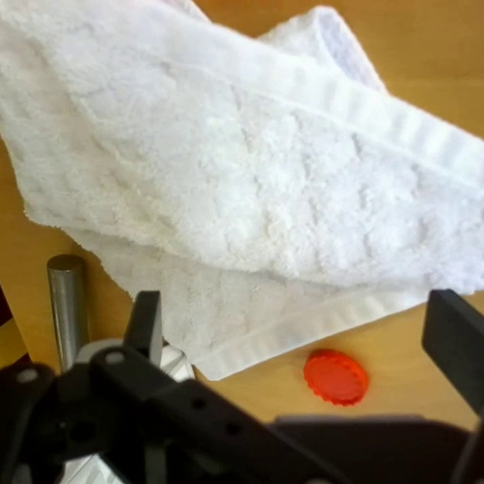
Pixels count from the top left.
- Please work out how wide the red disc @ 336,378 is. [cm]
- About 3.2 cm
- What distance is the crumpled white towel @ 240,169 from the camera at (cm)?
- About 17.5 cm
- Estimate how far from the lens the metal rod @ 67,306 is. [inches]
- About 12.5 in
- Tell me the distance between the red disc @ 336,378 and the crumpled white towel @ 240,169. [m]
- About 0.131 m
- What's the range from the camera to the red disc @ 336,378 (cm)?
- About 24.8 cm
